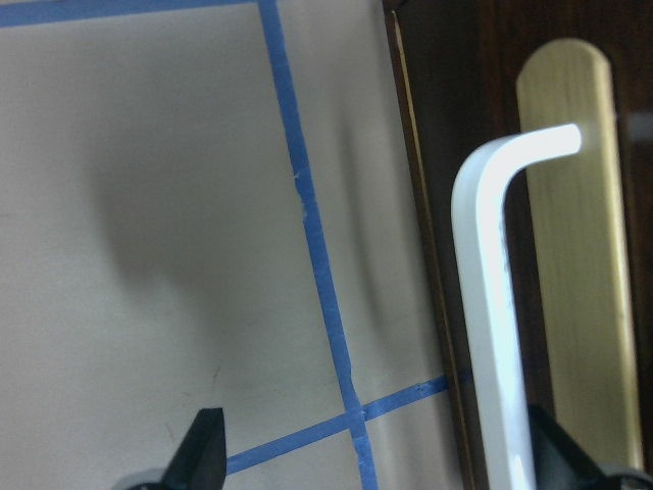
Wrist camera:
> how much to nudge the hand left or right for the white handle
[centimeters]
Right 3.3 centimetres.
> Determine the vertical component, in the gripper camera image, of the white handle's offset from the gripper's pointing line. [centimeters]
Up 8.1 centimetres.
